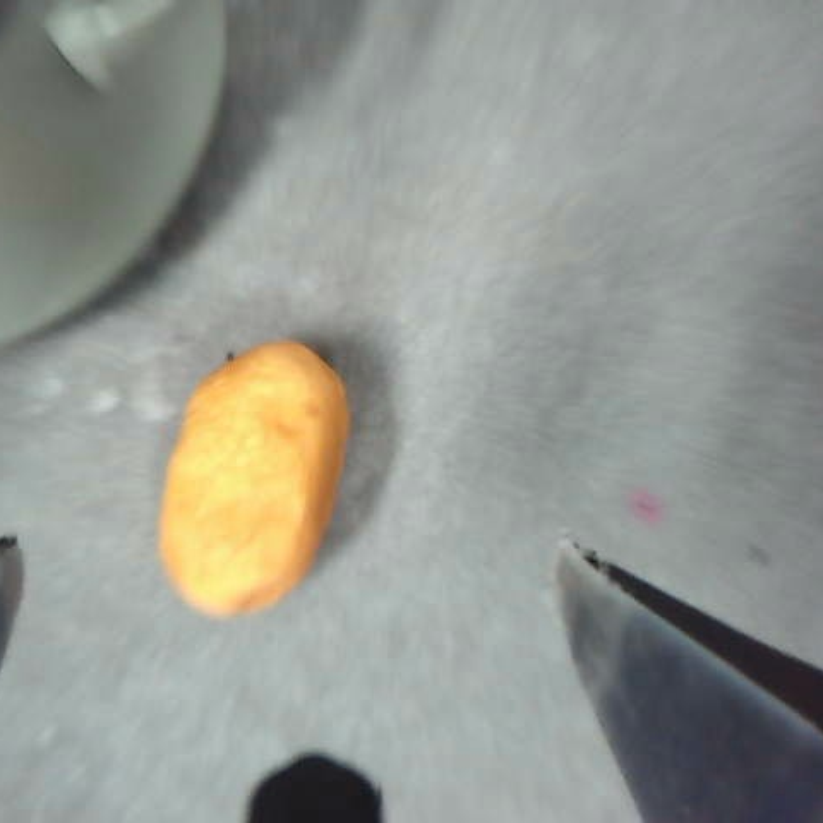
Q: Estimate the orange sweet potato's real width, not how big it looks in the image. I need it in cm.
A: 5.5 cm.
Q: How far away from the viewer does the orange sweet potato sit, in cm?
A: 24.0 cm.
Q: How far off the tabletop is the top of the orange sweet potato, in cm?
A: 5.2 cm.
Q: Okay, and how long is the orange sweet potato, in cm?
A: 9.1 cm.
